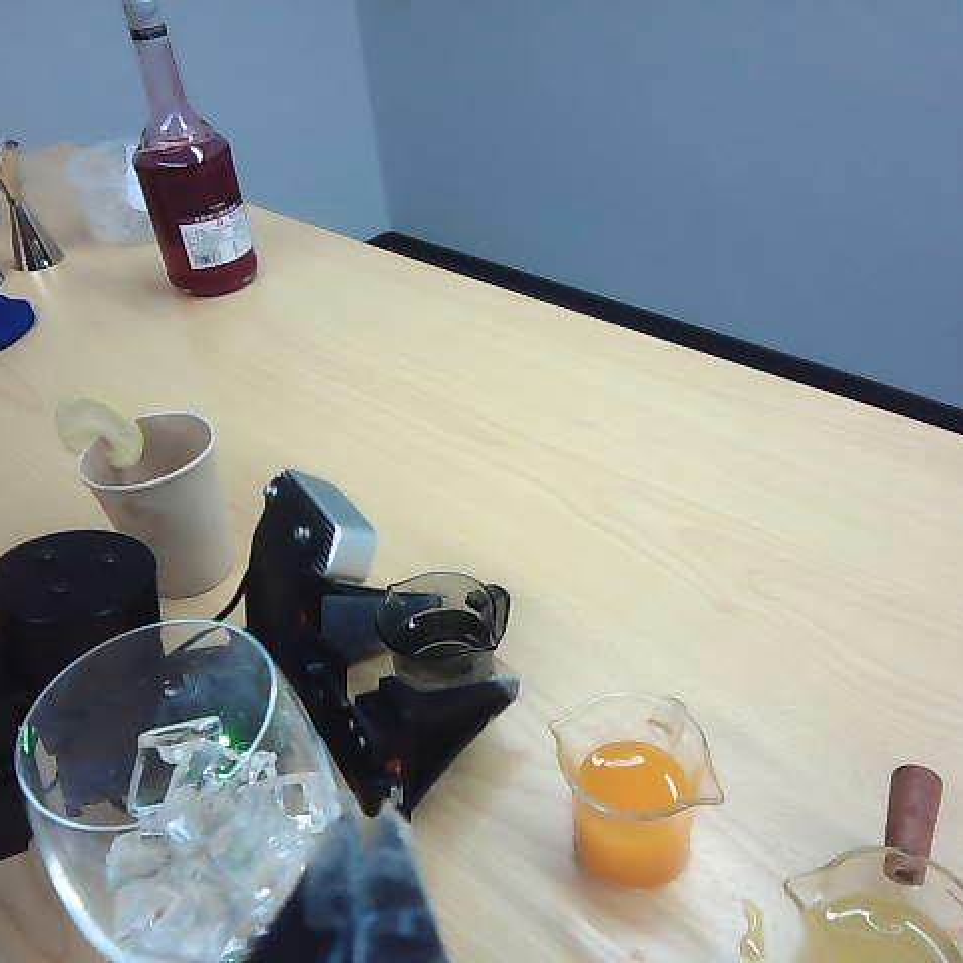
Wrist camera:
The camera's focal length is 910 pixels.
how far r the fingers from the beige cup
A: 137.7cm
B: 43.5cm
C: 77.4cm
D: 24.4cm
B
